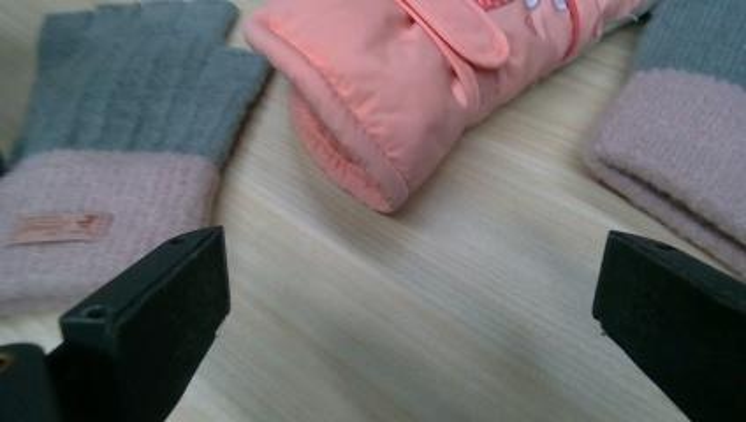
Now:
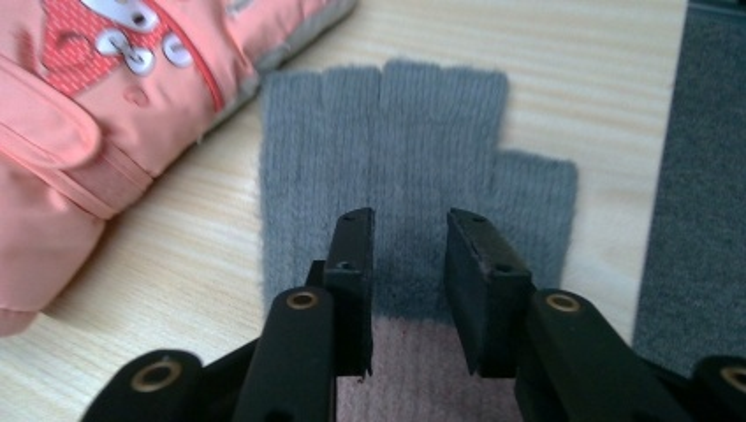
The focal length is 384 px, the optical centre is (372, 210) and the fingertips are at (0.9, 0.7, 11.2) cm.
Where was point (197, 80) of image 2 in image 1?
[570, 25]
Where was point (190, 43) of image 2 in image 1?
out of view
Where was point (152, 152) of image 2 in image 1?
[523, 78]
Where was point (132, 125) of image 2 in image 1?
[524, 49]
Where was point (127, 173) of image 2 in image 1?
[501, 90]
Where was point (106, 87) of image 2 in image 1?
[510, 10]
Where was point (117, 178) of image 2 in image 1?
[495, 92]
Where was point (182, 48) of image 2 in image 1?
out of view
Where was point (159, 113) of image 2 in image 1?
[542, 44]
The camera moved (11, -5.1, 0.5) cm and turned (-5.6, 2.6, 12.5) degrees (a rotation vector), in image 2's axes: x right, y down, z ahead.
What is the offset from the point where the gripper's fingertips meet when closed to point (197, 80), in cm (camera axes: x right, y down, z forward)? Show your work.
Same point in image 1: (570, 25)
Lens distortion: small
Without the rotation = (570, 25) rotated by (5.6, -2.6, -12.5) degrees = (509, -58)
Disparity in x = 509 - 197 = 312 px
Pixels from centre = 509 - 372 = 137 px
Depth = (focal length × move right - pixels from centre × move ahead) / disparity = (384 × 11 - 137 × 0.5) / 312 = (4224 - 68.5) / 312 = 4155.5 / 312 = 13.3 cm
Right of the camera = (x - centre x) × depth / focal length = (197 - 372) × 13.3 / 384 = -6.1 cm
Down from the camera = (y - centre y) × depth / focal length = (80 - 210) × 13.3 / 384 = -4.5 cm
From the fingertips = (right, down, depth) - fingertips = (-6.1, -4.5, 13.3) - (0.9, 0.7, 11.2) = (-7.0, -5.2, 2.1) cm
Between the fingers? no
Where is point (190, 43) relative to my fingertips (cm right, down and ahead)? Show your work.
Same point in image 1: out of view, so can't triangulate
Depth by eye ≈ 13.2 cm
Right of the camera = (x - centre x) × depth / focal length = (190 - 372) × 13.2 / 384 = -6.3 cm
Down from the camera = (y - centre y) × depth / focal length = (43 - 210) × 13.2 / 384 = -5.7 cm
From the fingertips = (right, down, depth) - fingertips = (-6.3, -5.7, 13.2) - (0.9, 0.7, 11.2) = (-7.2, -6.4, 2.0) cm
Between the fingers? no
